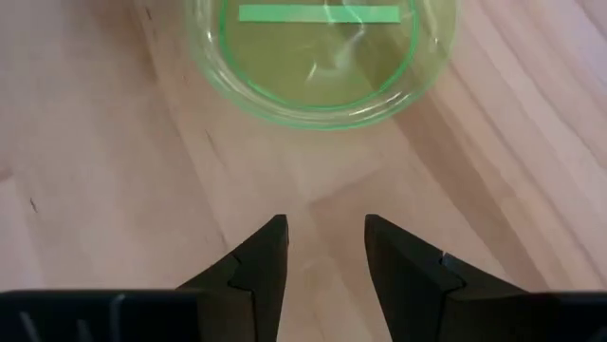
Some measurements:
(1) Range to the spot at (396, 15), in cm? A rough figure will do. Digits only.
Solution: 19
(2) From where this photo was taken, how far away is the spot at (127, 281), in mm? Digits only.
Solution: 158
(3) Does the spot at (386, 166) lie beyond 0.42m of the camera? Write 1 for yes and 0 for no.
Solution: 0
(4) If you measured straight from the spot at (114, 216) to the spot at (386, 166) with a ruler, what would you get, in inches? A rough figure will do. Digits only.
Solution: 6
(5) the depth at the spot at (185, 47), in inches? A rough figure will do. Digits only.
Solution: 7
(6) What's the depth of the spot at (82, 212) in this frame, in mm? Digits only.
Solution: 166
